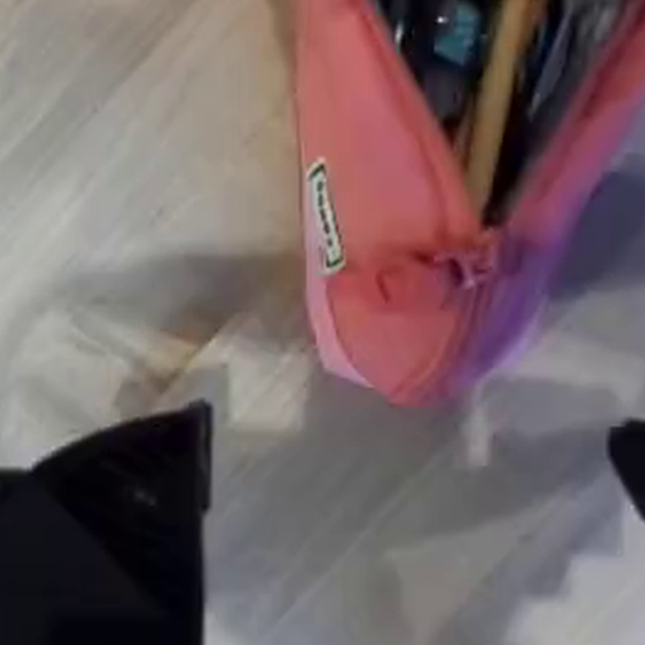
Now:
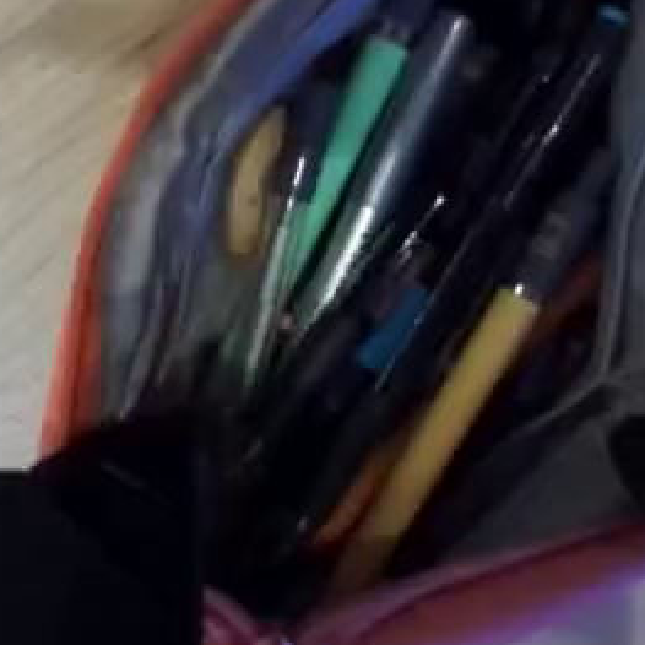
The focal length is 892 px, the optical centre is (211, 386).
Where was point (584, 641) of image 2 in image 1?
out of view
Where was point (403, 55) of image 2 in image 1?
out of view
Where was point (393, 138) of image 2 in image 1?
out of view
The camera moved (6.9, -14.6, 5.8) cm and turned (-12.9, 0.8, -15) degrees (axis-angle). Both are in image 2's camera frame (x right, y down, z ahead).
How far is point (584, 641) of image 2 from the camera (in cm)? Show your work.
Same point in image 1: out of view, so can't triangulate
Estimated depth ≈ 26.3 cm
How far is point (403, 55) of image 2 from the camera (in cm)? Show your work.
Same point in image 1: out of view, so can't triangulate
Estimated depth ≈ 19.9 cm
